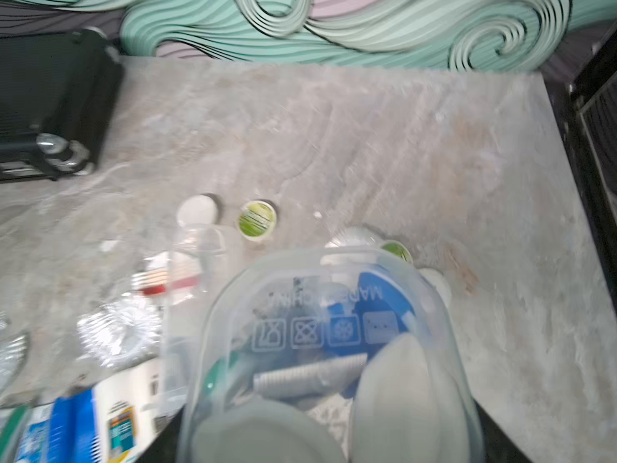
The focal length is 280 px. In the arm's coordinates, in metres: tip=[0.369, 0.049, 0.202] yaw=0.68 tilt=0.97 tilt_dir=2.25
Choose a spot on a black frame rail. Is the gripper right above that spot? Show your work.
Black frame rail: pixel (613, 278)
Spot straight below the gripper: (329, 388)
Gap right in the image: about 0.323 m
Gap up in the image: about 0.104 m
Image right, in the arm's axes = (cos(yaw), sin(yaw)) = (cos(0.68), sin(0.68)) = (0.778, 0.629)
Image up, in the arm's axes = (-sin(yaw), cos(yaw)) = (-0.629, 0.778)
Move = gap right * image right + gap up * image up = 0.323 * (0.778, 0.629) + 0.104 * (-0.629, 0.778) = (0.186, 0.284) m
Target = tip + move = (0.369, 0.049) + (0.186, 0.284) = (0.555, 0.333) m
Length of the move = sqrt(0.186^2 + 0.284^2) = 0.339 m
Lined up (within 0.02 m)? 0.339 >= 0.02, so no
